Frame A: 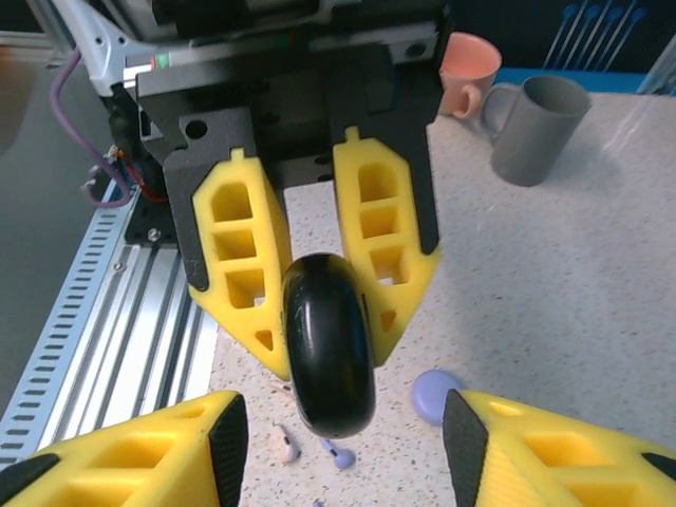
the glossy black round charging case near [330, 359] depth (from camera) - 9.1 centimeters.
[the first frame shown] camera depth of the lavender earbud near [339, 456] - 34.7 centimeters.
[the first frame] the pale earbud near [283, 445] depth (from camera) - 35.2 centimeters.
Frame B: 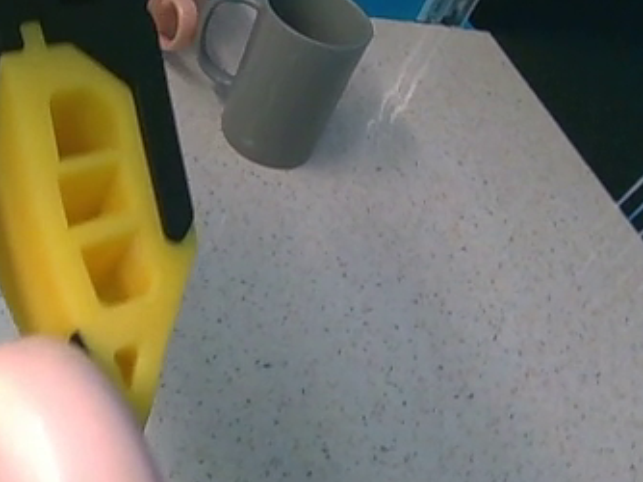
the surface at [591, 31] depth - 76.8 centimeters.
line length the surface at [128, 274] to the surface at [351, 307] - 40.2 centimeters.
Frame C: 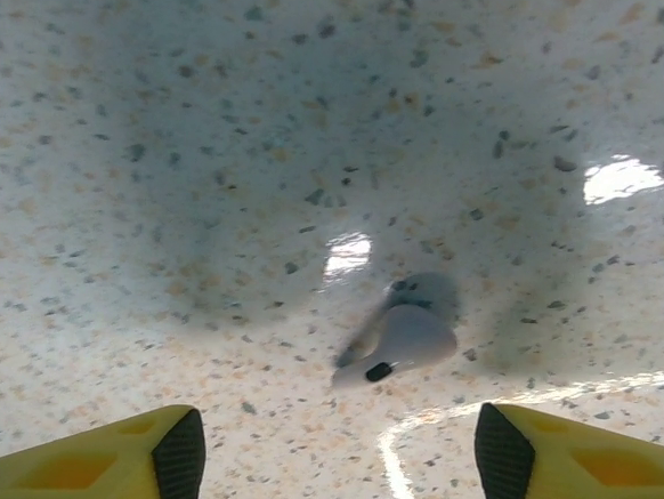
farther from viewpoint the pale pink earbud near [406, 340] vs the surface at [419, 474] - The surface at [419, 474].
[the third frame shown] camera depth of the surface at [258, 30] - 7.6 centimeters.
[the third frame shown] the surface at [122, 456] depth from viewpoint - 6.8 centimeters.
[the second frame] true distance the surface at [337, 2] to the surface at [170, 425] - 32.7 centimeters.
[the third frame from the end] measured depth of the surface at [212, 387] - 38.2 centimeters.
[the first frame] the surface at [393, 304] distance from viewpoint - 11.5 centimeters.
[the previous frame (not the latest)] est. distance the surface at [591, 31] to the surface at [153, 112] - 73.0 centimeters.
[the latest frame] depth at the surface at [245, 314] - 10.6 centimeters.
